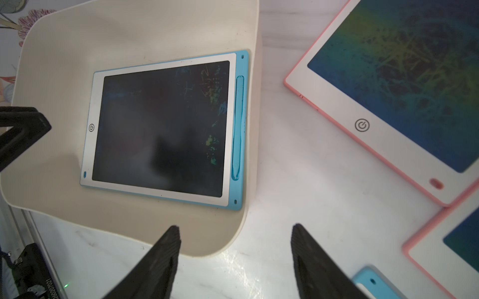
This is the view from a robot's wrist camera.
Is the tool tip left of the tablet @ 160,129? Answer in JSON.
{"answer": false}
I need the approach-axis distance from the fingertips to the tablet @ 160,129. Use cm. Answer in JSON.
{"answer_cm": 15.5}
